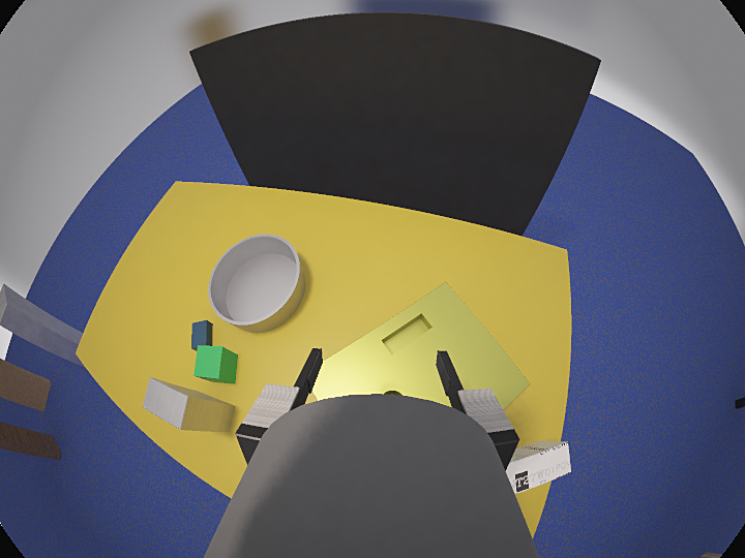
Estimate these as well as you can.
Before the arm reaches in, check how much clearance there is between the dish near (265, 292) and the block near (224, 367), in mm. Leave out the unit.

32

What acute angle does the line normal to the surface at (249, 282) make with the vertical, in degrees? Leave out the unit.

0

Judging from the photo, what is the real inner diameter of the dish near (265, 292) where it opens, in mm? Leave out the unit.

135

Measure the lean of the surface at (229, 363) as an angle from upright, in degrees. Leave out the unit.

0

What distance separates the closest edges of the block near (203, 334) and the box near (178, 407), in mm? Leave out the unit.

61

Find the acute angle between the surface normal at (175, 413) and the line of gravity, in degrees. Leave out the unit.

0

